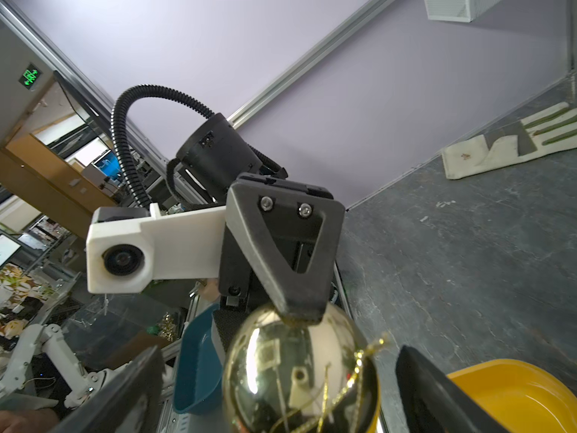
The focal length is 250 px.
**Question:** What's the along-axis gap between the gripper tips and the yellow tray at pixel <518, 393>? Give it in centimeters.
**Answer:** Approx. 13.8 centimeters

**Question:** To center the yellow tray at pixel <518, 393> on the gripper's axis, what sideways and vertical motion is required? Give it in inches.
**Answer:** 12.1 inches right / 9.6 inches down

